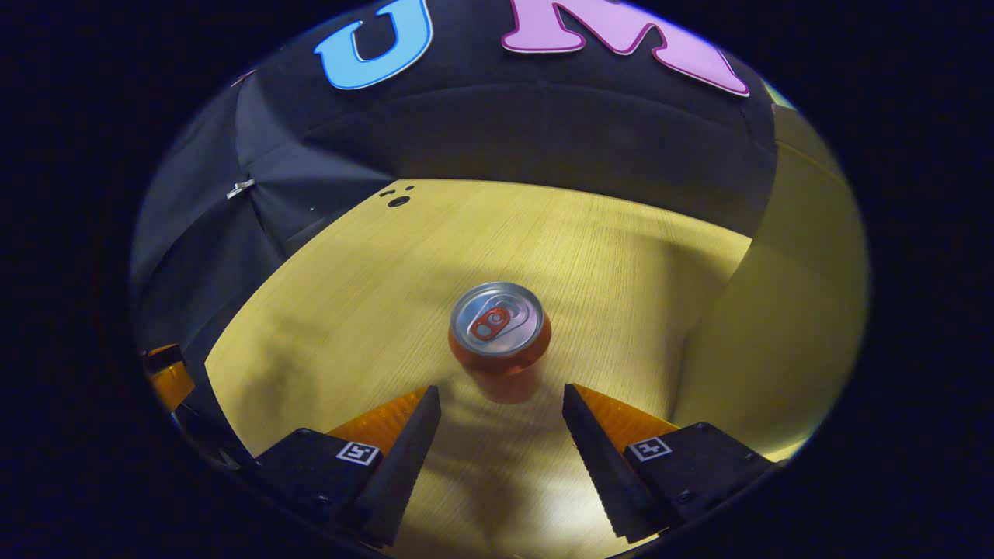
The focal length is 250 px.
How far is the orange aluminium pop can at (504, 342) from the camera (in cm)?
13.5
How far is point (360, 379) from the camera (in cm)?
22.9
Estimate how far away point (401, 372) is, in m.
0.232
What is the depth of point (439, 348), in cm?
24.9
